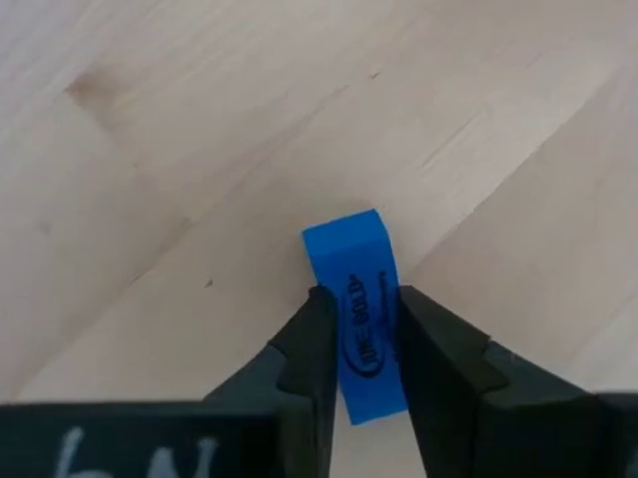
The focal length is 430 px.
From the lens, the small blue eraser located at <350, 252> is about 9.4 centimeters away.
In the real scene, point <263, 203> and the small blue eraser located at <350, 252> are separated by 2.5 centimeters, point to point.
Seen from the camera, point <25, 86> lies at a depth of 10.2 centimeters.
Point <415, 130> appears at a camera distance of 10.3 centimeters.
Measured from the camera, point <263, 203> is 10.3 centimeters away.
